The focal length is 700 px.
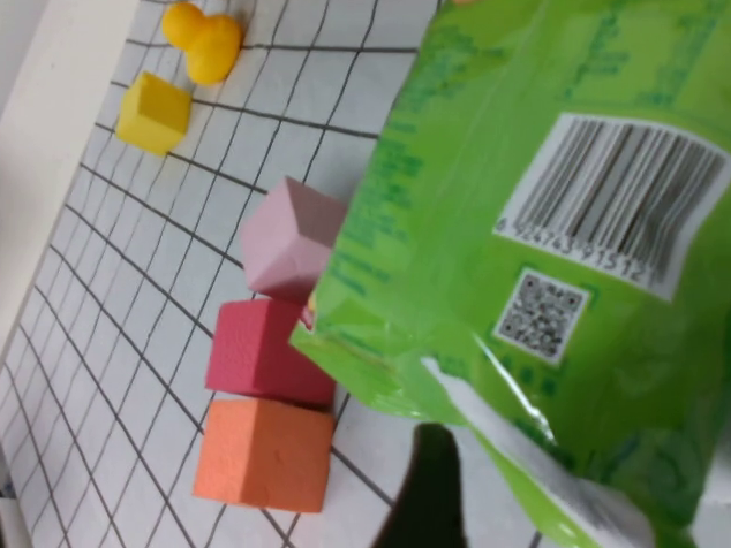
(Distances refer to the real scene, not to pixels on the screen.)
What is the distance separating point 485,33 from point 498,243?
5.5cm

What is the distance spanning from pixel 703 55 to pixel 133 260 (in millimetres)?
395

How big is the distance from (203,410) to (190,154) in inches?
6.44

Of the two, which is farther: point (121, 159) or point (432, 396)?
point (121, 159)

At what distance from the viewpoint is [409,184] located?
0.159 meters

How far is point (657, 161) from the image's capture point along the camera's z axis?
0.117 metres

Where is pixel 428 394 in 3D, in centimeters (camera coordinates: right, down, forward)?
(1.4, 2.7, 15.5)

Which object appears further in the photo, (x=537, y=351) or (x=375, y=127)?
(x=375, y=127)

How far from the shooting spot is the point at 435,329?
141 mm

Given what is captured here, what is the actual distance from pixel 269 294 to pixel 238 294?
0.072 meters

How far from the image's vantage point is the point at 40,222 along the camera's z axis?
680mm

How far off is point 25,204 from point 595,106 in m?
0.738

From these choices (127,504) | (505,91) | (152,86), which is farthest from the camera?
(152,86)

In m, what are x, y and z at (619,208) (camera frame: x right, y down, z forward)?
(0.042, -0.011, 0.117)

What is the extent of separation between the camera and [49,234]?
0.643 m

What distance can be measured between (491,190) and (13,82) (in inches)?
44.96

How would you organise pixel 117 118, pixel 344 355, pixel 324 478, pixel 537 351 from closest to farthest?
1. pixel 537 351
2. pixel 344 355
3. pixel 324 478
4. pixel 117 118

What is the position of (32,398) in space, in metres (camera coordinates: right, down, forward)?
(-0.255, 0.096, 0.537)

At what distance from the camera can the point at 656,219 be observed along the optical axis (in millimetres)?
115

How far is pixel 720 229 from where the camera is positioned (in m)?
0.116

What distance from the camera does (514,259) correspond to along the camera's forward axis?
12.8cm

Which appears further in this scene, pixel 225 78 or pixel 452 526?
pixel 225 78

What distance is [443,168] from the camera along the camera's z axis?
15.2cm
